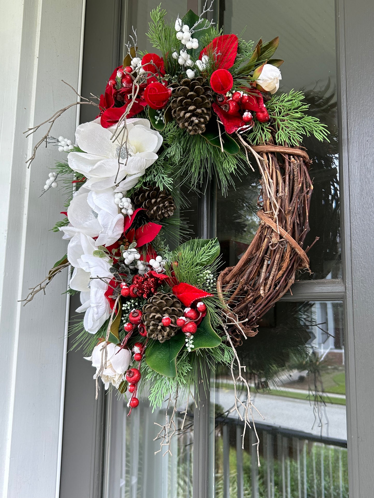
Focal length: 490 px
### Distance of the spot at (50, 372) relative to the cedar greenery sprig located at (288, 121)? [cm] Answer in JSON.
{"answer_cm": 60.0}

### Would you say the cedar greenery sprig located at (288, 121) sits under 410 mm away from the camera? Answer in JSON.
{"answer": false}

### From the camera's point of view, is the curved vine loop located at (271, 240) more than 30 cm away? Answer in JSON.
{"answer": true}

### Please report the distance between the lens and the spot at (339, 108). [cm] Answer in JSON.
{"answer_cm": 67.2}

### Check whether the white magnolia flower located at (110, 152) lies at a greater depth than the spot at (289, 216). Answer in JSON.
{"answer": true}

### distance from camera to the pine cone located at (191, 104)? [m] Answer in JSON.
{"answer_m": 0.639}

